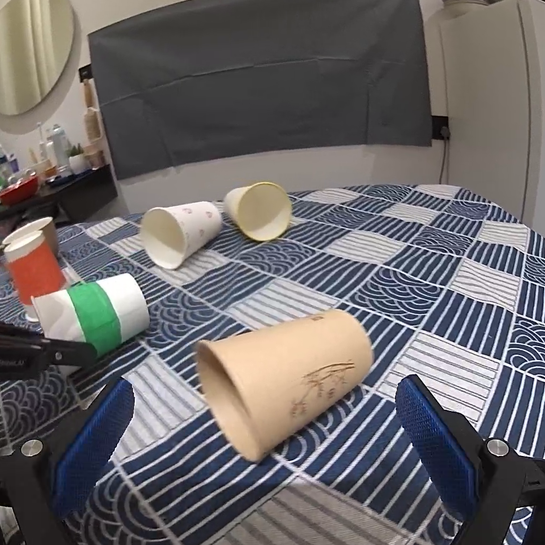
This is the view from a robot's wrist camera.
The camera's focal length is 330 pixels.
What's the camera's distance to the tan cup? Approximately 15.1 cm.
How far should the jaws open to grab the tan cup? About 5.7 cm.
